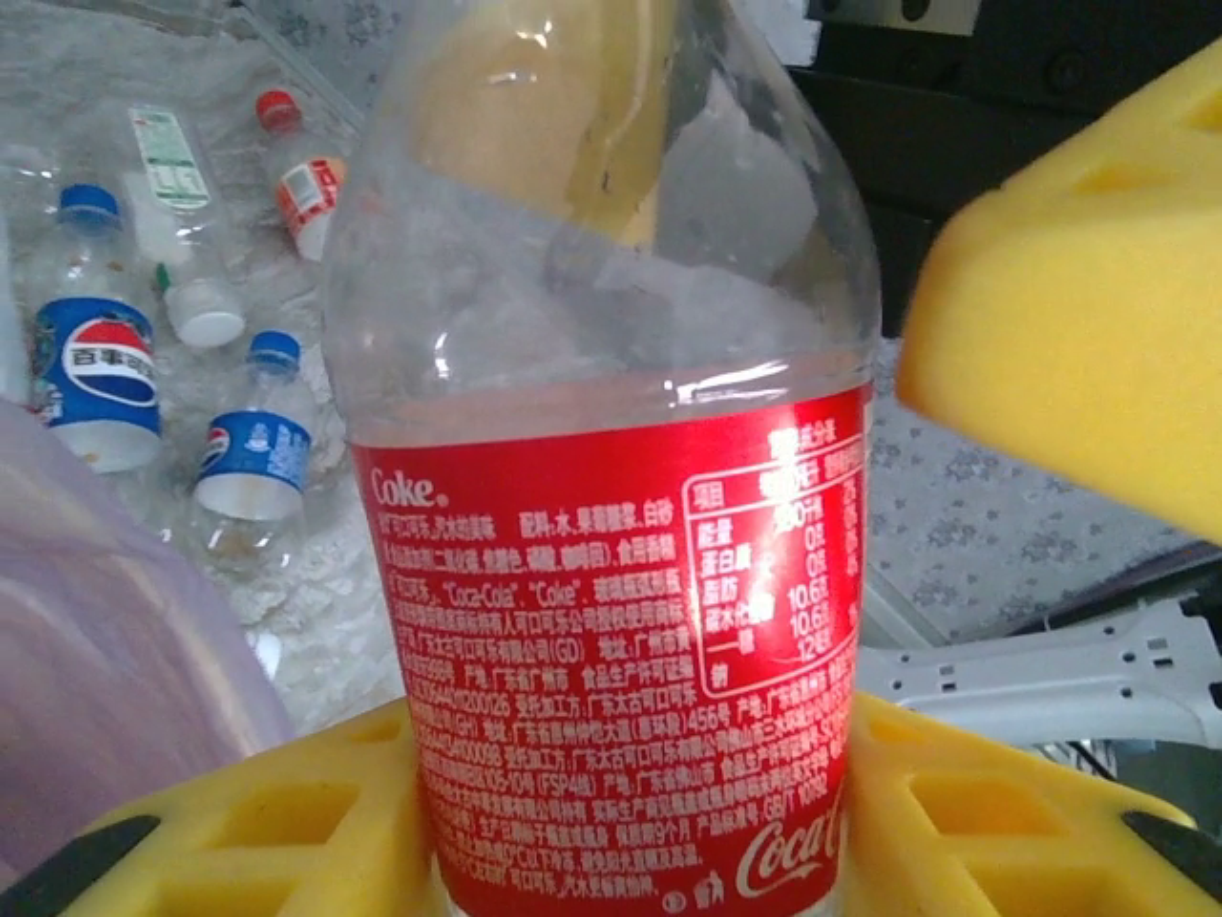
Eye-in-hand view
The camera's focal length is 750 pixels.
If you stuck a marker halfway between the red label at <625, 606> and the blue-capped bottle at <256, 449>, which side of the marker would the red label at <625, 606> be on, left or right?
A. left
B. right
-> B. right
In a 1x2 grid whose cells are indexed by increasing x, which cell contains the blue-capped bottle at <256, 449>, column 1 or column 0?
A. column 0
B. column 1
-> A. column 0
